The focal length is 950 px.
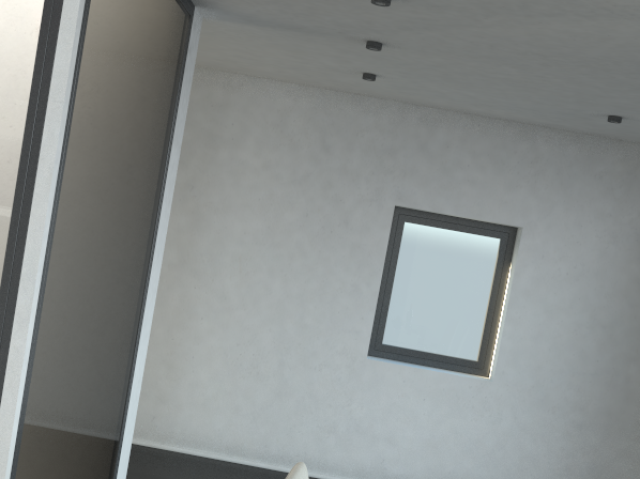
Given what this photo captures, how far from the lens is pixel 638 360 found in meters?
6.62

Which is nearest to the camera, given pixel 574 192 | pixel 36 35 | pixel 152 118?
pixel 36 35

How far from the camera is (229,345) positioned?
6.69 m

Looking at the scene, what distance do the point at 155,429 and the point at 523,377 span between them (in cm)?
264

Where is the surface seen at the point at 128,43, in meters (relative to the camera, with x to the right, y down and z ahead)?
(-0.72, -0.74, 3.62)

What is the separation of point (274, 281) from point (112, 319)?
2.64 metres

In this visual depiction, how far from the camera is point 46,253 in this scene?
9.87ft

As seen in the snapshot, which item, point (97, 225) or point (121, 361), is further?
point (121, 361)

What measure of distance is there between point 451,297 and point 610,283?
110cm

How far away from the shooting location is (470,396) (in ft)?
21.8

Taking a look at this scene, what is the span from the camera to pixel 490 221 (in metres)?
6.67

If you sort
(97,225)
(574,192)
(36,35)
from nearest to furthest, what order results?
(36,35), (97,225), (574,192)

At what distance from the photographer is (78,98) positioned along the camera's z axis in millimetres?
3100

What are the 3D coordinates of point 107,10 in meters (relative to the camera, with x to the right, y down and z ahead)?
(-0.72, -0.78, 3.27)

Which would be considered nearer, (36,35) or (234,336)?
(36,35)

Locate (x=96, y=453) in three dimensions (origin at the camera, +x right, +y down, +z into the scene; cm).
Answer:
(-101, 97, 422)

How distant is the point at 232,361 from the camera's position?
669 cm

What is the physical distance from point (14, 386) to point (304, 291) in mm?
3827

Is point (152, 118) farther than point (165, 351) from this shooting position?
No

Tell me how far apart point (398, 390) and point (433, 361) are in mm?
378

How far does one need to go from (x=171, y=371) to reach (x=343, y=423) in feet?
4.18

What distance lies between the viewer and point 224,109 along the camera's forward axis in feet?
21.9

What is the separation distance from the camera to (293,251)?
6.68m
